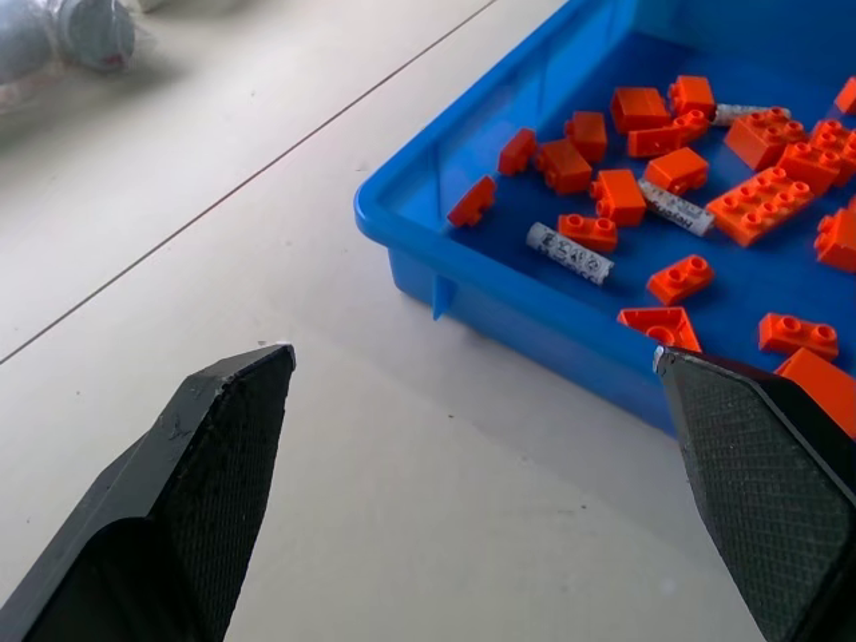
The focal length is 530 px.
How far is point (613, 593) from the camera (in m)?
0.189
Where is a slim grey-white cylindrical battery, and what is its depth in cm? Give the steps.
Position in the image: (583, 261)
Edges: (528, 232), (607, 274)
Size in pixels = √((607 − 528)² + (274 − 232)²) = 89 px
Physical size ≈ 4.5 cm
Depth = focal length × physical size / size in pixels = 530 × 4.5 / 89 = 26.8 cm
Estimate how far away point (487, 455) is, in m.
0.219
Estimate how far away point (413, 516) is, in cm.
20.4
